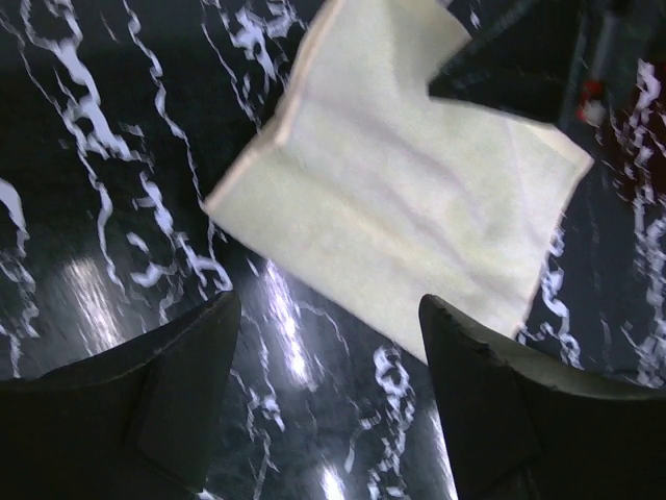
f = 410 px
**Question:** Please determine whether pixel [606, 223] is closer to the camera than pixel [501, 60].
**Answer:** no

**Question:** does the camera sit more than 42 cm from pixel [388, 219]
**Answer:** no

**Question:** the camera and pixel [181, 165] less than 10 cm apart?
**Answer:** no

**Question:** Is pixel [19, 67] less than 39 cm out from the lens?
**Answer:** yes

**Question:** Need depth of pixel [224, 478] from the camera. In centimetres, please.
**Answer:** about 27.3 cm

